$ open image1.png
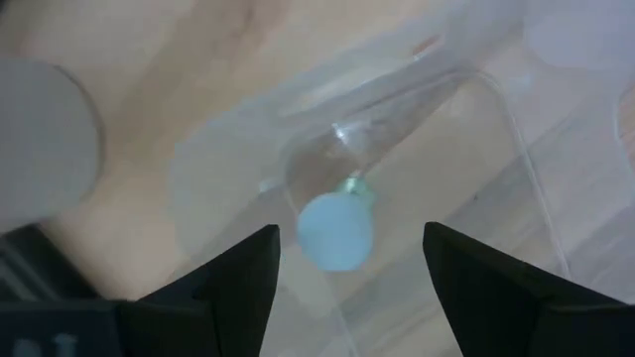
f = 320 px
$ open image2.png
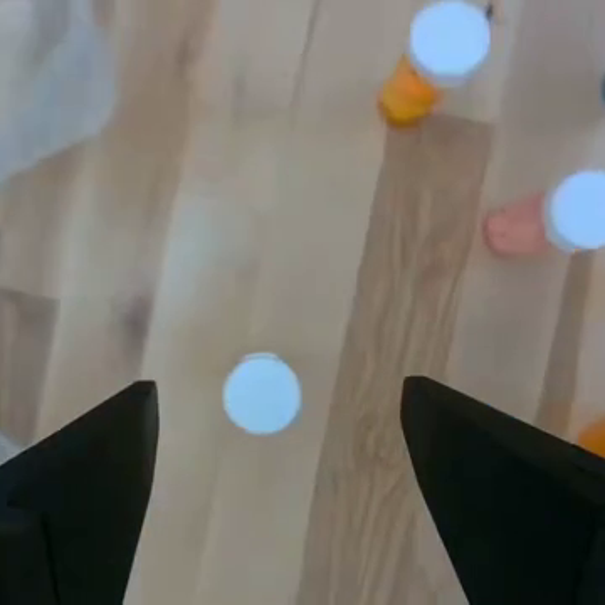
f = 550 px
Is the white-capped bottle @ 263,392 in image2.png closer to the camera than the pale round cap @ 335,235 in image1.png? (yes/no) no
